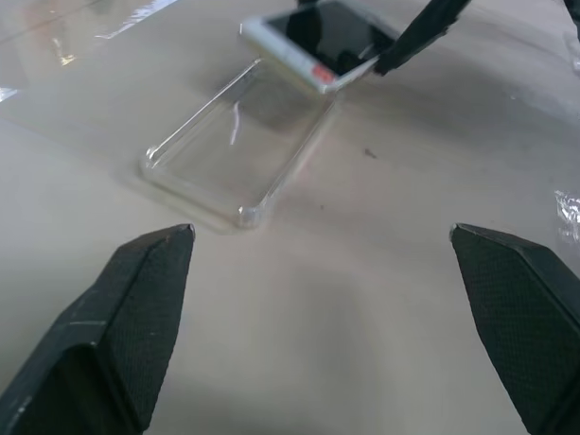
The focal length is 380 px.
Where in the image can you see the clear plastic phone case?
[237, 148]

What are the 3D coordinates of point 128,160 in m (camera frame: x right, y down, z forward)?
(-0.067, -0.024, 0.154)

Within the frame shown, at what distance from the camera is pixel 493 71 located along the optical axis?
29.2 centimetres

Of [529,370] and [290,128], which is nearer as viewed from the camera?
[529,370]

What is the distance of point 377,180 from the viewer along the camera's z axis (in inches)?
7.17

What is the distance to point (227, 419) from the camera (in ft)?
0.303

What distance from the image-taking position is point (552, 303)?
0.205 ft

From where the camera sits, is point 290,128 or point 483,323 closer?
point 483,323

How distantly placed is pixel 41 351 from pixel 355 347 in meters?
0.091

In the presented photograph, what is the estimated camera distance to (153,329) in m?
0.073

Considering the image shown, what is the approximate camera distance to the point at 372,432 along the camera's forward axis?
0.104m

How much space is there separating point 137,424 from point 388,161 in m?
0.163

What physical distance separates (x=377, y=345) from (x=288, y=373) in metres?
0.032

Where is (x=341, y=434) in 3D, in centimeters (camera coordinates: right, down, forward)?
(1.4, 6.1, 10.3)

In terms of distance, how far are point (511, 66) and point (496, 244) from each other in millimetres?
297

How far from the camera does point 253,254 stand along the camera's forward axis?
0.451 ft

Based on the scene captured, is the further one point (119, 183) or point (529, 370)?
point (119, 183)

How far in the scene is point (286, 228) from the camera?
150 millimetres
